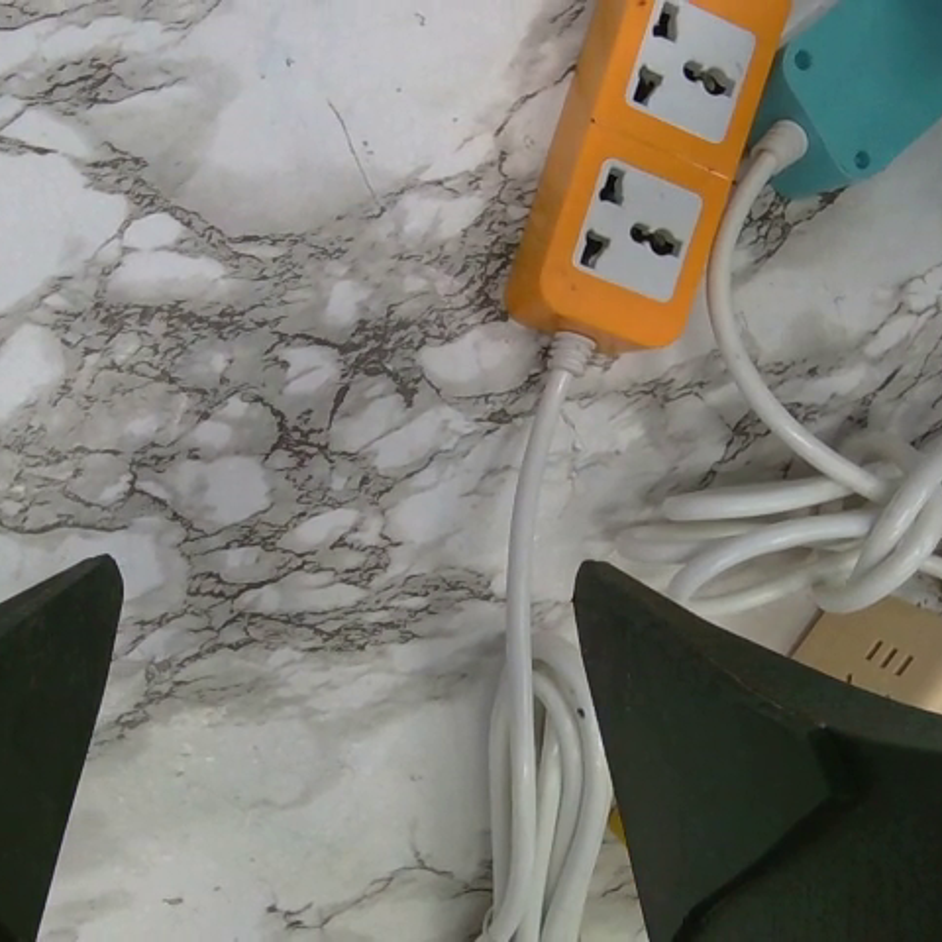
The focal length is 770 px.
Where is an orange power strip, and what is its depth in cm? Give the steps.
Position in the image: (670, 79)
Endpoints: (558, 131), (728, 185)
Span in pixels = √((728 - 558)² + (185 - 131)²) = 178 px
Actual span ≈ 5.4 cm
Depth = focal length × actual span / span in pixels = 770 × 5.4 / 178 = 23.4 cm
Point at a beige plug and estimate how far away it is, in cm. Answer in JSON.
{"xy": [891, 648], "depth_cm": 26.2}
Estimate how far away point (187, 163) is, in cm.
23.1
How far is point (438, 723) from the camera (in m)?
0.266
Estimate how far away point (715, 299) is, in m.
0.243
